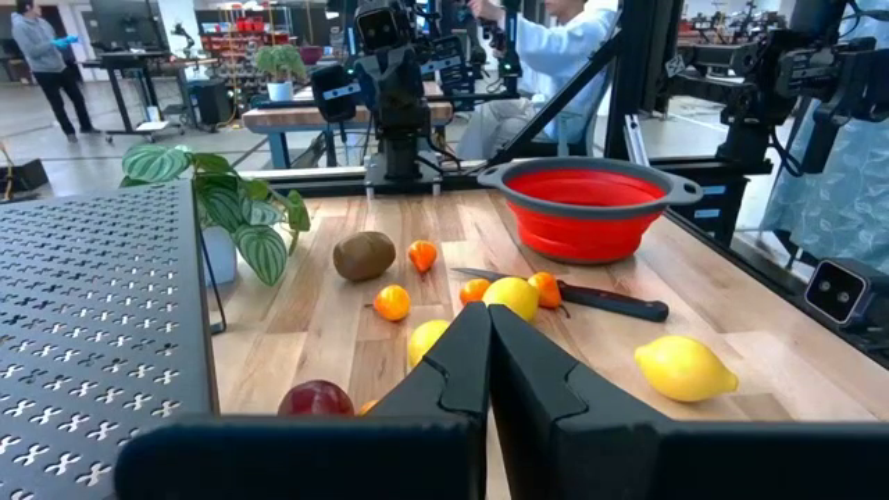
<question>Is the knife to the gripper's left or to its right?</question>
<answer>right</answer>
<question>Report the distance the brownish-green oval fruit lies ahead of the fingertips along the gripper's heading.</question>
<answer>36.7 cm</answer>
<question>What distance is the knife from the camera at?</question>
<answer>42.7 cm</answer>
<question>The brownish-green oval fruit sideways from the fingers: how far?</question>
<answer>left by 10.0 cm</answer>
